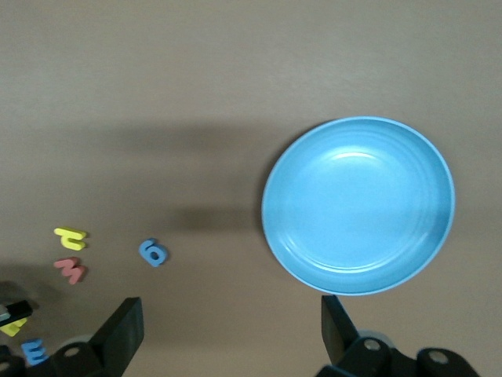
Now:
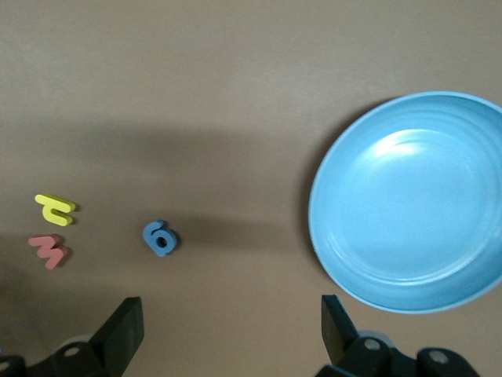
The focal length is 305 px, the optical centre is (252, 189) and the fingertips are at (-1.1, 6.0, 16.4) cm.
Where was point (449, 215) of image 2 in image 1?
[384, 216]
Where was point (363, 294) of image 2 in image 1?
[313, 281]
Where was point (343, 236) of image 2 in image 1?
[294, 231]
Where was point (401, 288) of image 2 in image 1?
[346, 275]
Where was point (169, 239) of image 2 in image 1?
[160, 253]
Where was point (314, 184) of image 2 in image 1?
[266, 185]
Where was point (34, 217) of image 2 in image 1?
[55, 246]
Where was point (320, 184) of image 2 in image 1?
[272, 186]
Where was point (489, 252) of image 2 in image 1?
[417, 245]
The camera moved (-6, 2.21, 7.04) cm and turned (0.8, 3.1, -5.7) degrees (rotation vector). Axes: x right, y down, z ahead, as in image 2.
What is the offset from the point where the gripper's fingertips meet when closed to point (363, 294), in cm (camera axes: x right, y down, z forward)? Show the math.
In image 1: (313, 281)
Lens distortion: small
Corrected for the turn = (313, 281) rotated by (-0.8, -3.1, 5.7) degrees = (287, 290)
Shift in x = 287 - 363 = -76 px
Pixels from centre = 287 - 252 = 35 px
Depth = (focal length * move right - pixels from centre * move ahead) / shift = (305 * (-6) - 35 * 7.04) / (-76) = (-1830 - 246.4) / (-76) = -2076.4 / (-76) = 27.3 cm
Right of the camera = (x - centre x) * depth / focal length = (363 - 252) * 27.3 / 305 = 9.9 cm
Down from the camera = (y - centre y) * depth / focal length = (294 - 189) * 27.3 / 305 = 9.4 cm
From the fingertips = (right, down, depth) - fingertips = (9.9, 9.4, 27.3) - (-1.1, 6.0, 16.4) = (11.0, 3.4, 10.9) cm
Between the fingers? no
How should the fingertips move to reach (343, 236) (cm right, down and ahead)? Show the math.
In image 1: (294, 231)
Lens distortion: small
Corrected for the turn = (294, 231) rotated by (-0.8, -3.1, 5.7) degrees = (273, 238)
Shift in x = 273 - 343 = -70 px
Pixels from centre = 273 - 252 = 21 px
Depth = (focal length * move right - pixels from centre * move ahead) / shift = (305 * (-6) - 21 * 7.04) / (-70) = (-1830 - 147.84) / (-70) = -1977.84 / (-70) = 28.3 cm
Right of the camera = (x - centre x) * depth / focal length = (343 - 252) * 28.3 / 305 = 8.4 cm
Down from the camera = (y - centre y) * depth / focal length = (236 - 189) * 28.3 / 305 = 4.4 cm
From the fingertips = (right, down, depth) - fingertips = (8.4, 4.4, 28.3) - (-1.1, 6.0, 16.4) = (9.5, -1.6, 11.9) cm
Between the fingers? no
